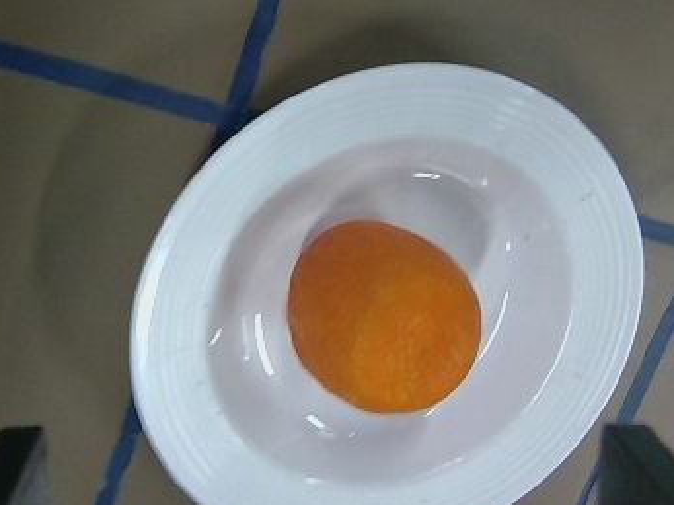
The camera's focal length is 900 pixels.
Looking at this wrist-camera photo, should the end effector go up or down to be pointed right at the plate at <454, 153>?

up

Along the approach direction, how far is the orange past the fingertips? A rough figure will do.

approx. 166 millimetres

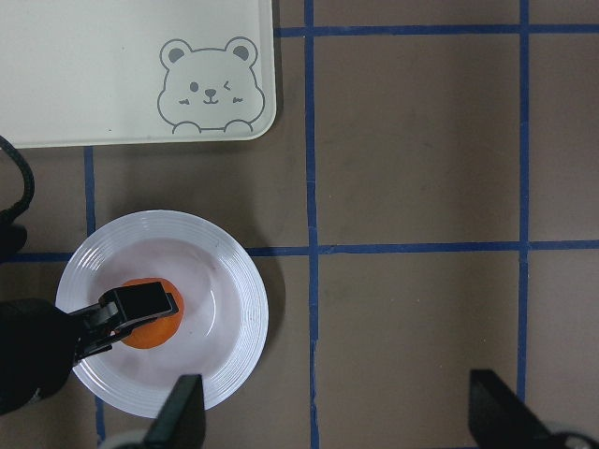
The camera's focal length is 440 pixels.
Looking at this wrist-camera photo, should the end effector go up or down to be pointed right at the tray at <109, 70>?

up

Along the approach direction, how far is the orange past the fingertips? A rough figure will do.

approx. 254 millimetres

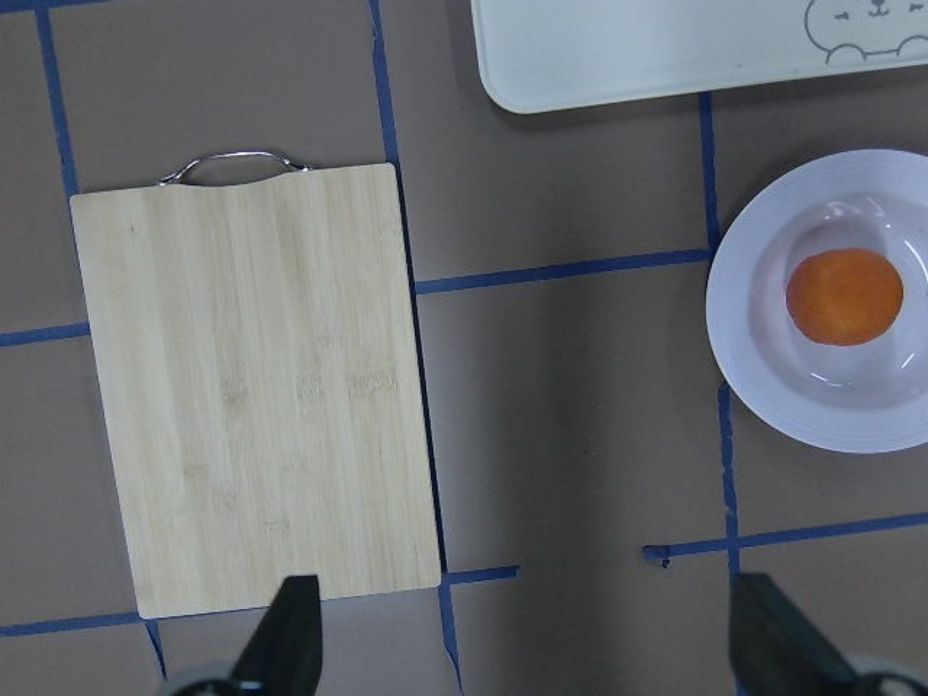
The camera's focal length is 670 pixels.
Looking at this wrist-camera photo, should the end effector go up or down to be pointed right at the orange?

up

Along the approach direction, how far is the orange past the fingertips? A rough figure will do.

approx. 321 millimetres

